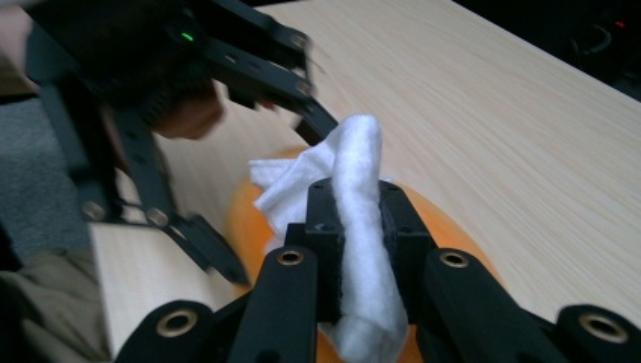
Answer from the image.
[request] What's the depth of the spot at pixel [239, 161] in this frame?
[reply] Around 289 millimetres
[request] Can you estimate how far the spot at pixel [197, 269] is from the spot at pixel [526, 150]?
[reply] Around 323 millimetres
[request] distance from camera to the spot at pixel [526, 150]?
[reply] Around 329 millimetres
